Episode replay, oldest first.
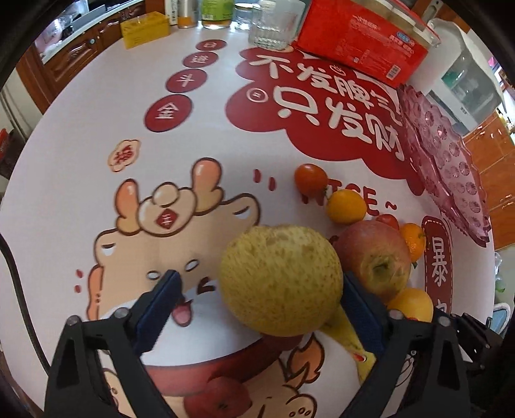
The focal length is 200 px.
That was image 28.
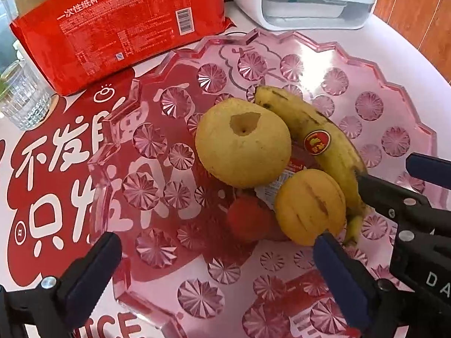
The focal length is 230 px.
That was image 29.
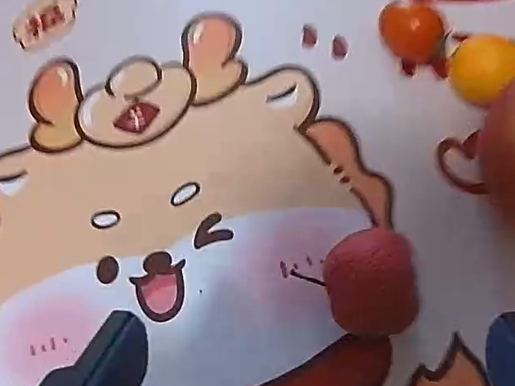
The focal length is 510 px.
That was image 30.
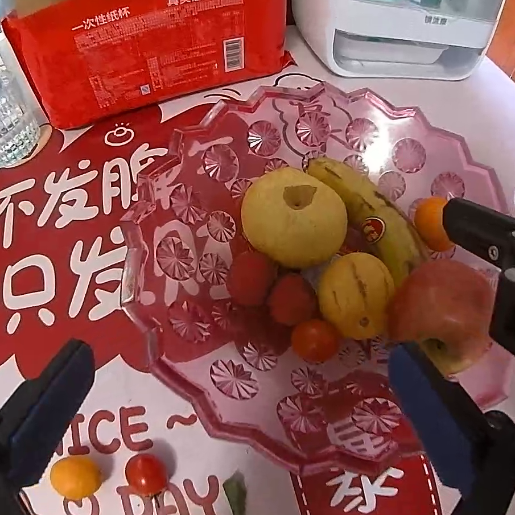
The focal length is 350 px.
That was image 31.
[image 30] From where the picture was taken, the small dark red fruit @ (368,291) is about 14 centimetres away.
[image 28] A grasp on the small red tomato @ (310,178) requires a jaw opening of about 3 centimetres.
